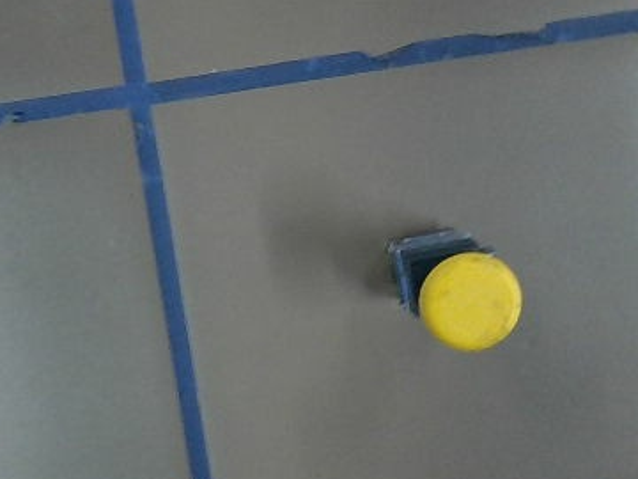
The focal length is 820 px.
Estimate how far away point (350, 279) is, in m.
0.39
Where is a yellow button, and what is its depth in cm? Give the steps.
Position in the image: (472, 293)
Endpoints: (435, 266), (506, 336)
Size in the image = sqrt((506 - 435)**2 + (336 - 266)**2) = 100 px
Actual size ~ 3.8 cm
Depth = focal length * actual size / size in the image = 820 * 3.8 / 100 = 31.2 cm
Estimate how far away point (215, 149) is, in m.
0.38
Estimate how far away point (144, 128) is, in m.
0.38
